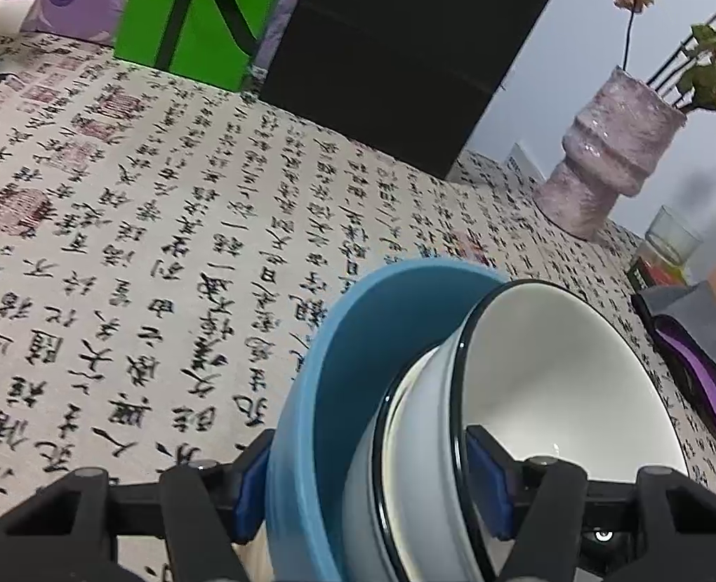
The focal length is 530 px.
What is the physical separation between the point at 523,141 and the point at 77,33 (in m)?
1.506

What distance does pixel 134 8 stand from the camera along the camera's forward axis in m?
0.537

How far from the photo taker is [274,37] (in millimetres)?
665

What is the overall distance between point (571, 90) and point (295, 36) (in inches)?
49.49

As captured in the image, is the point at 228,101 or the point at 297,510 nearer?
the point at 297,510

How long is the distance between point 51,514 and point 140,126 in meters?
0.465

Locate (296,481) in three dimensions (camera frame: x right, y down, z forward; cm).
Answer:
(-1.3, 3.9, 10.3)

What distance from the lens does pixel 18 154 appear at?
1.187 feet

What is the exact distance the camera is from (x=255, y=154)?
1.675 feet

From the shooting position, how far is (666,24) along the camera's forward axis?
1115 mm

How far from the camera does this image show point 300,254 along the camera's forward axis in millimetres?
415

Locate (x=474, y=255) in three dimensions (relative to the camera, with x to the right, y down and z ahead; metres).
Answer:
(0.122, -0.038, 0.542)

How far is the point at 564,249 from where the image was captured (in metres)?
0.675

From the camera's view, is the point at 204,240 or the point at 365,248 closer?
the point at 204,240

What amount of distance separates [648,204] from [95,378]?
113.9cm

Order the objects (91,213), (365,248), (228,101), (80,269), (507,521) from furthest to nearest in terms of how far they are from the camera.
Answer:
(228,101) > (365,248) > (91,213) > (80,269) > (507,521)

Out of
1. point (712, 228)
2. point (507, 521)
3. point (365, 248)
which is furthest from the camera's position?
point (712, 228)

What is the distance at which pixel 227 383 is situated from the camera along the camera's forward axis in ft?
0.955

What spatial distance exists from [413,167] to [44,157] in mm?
439

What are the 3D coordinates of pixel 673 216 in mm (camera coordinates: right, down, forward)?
(487, -120, 702)

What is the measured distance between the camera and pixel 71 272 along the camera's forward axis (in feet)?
0.991

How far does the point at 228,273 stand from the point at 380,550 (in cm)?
28.2

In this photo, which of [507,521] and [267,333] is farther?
[267,333]
